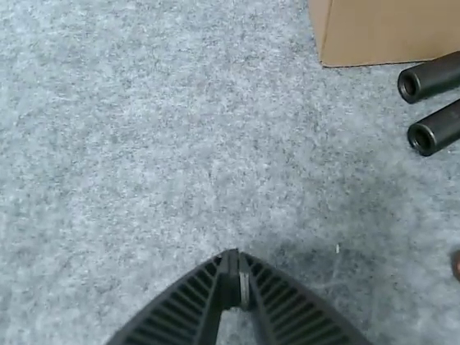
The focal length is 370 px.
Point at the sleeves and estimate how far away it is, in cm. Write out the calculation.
Pixel: (448, 125)
Opposite edges: (439, 110), (455, 141)
Size in pixels = √((455 − 439)² + (141 − 110)²) = 35 px
Physical size ≈ 1.7 cm
Depth = focal length × physical size / size in pixels = 370 × 1.7 / 35 = 18.0 cm
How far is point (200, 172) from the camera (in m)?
0.186
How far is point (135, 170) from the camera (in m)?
0.187
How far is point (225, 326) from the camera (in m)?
0.155
